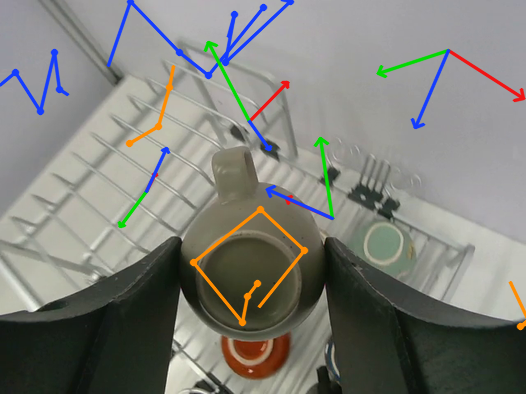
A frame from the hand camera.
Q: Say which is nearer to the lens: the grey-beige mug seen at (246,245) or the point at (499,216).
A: Going with the grey-beige mug seen at (246,245).
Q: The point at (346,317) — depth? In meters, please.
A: The depth is 0.106 m.
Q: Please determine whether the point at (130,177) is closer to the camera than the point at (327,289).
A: Nope
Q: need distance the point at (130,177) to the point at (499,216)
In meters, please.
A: Straight line: 0.598 m.
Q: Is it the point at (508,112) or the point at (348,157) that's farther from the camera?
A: The more distant is the point at (348,157).
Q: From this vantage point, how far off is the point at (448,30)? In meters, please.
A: The camera is 0.249 m from the point at (448,30).
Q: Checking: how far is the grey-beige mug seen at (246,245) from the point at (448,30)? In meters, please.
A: Straight line: 0.251 m.
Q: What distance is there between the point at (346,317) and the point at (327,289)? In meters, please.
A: 0.029 m or so.
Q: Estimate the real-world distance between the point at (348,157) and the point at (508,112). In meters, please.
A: Estimated: 0.207 m.
